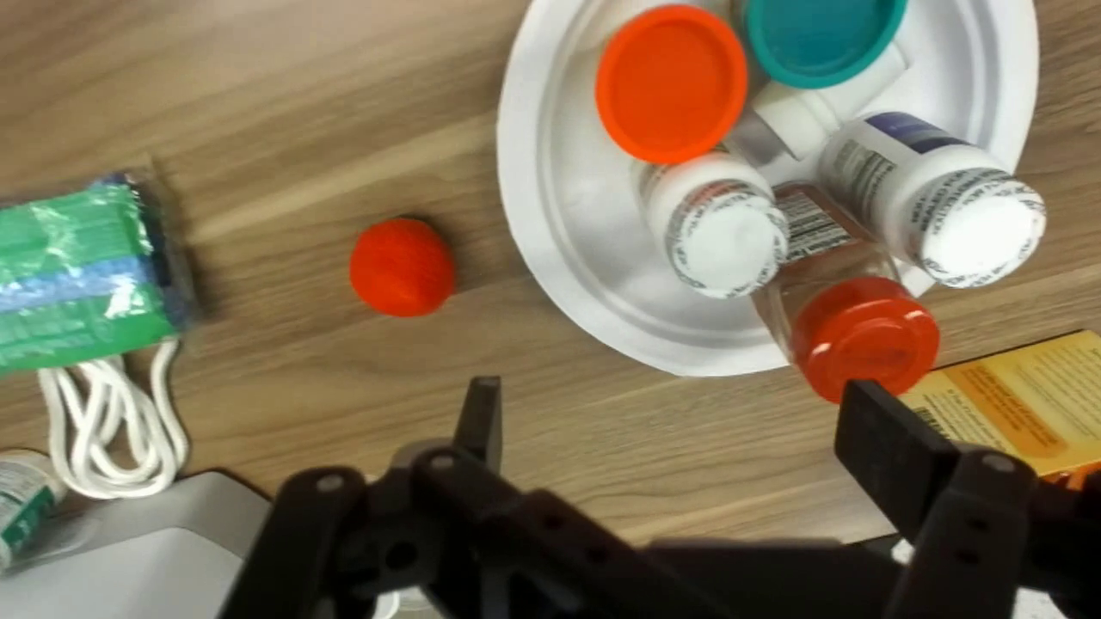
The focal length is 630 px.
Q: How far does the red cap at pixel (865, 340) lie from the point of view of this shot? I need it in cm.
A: Approx. 20.3 centimetres
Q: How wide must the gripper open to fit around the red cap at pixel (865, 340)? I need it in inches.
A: Approx. 1.6 inches
